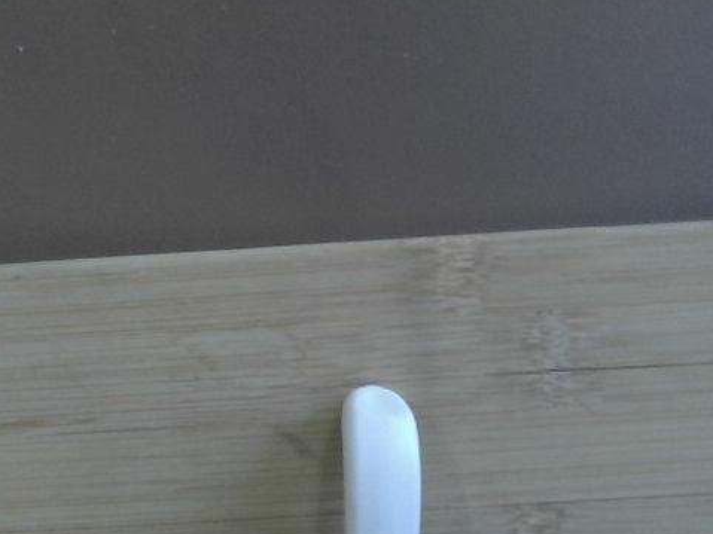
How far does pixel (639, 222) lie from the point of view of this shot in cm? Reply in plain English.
The depth of pixel (639, 222) is 18.1 cm.
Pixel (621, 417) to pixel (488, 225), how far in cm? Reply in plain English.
Straight-line distance, pixel (621, 417) to pixel (488, 225): 5.7 cm.
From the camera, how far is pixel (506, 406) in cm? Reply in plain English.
The distance between the lens and pixel (506, 406) is 16.0 cm.
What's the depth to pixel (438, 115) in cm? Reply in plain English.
Looking through the camera, pixel (438, 115) is about 18.4 cm away.
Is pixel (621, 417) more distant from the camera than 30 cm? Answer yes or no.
no
